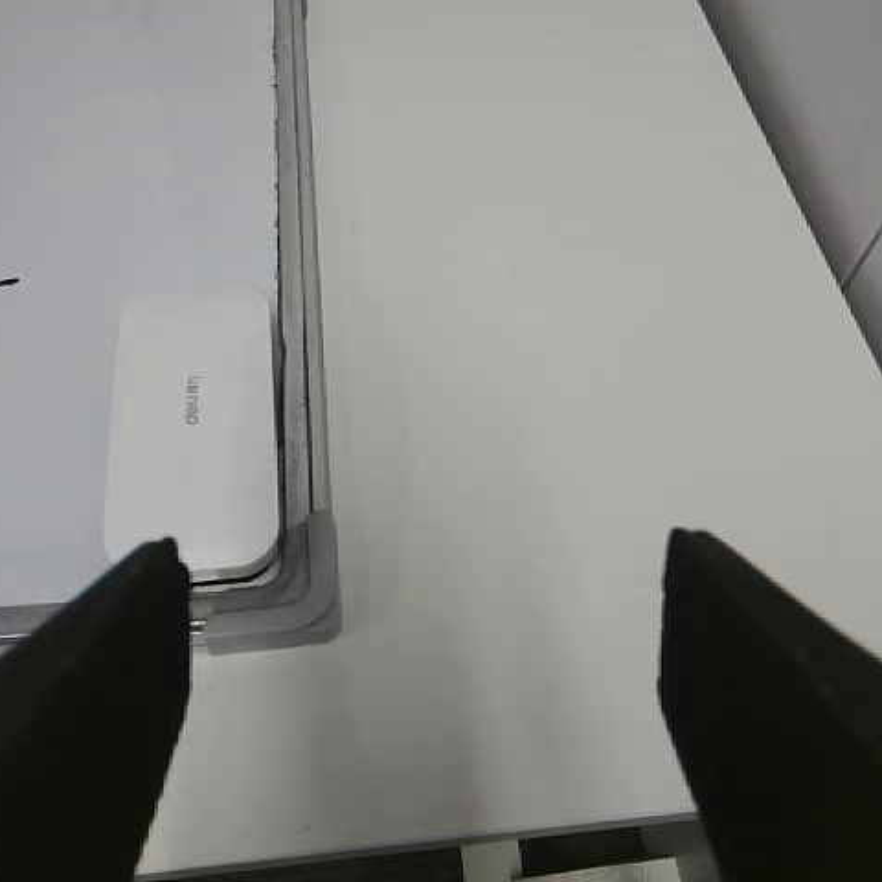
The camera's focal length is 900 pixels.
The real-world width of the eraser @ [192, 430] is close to 60 millimetres.
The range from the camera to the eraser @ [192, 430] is 334 millimetres.
